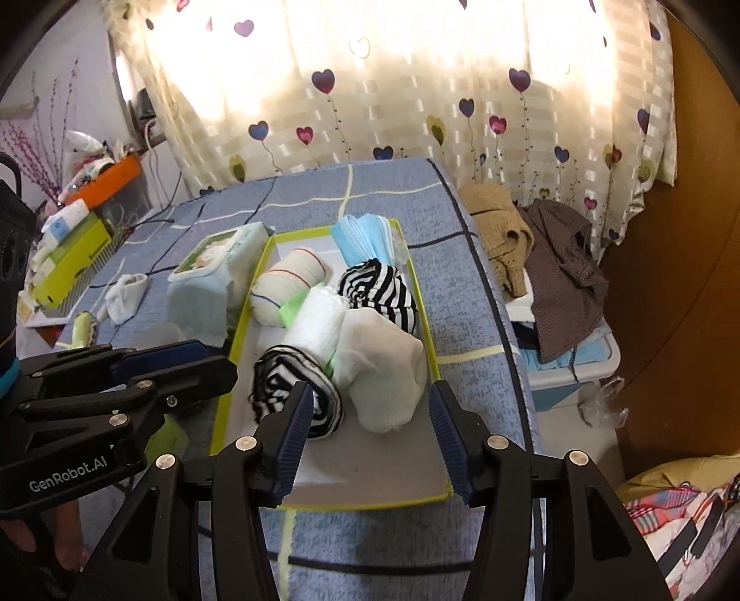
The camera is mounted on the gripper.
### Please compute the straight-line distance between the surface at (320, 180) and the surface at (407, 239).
281 mm

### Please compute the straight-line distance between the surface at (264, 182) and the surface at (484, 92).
542 mm

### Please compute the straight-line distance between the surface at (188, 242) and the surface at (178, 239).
53 mm

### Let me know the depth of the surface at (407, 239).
336 mm

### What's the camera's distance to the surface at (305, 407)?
107 mm

